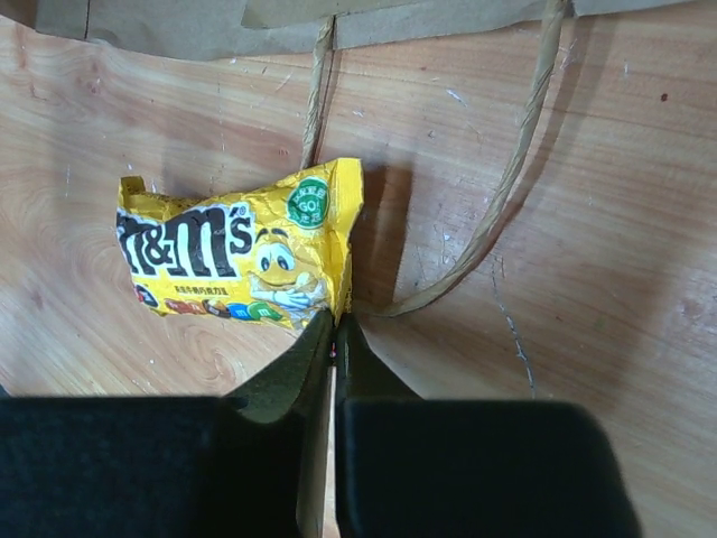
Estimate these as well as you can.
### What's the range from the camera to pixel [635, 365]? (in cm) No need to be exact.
11cm

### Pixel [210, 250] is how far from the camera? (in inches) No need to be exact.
6in

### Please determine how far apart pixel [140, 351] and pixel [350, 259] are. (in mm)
164mm

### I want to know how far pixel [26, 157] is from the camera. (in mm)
290mm

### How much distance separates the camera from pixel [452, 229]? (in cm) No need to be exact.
13cm

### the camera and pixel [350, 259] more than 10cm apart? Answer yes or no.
yes

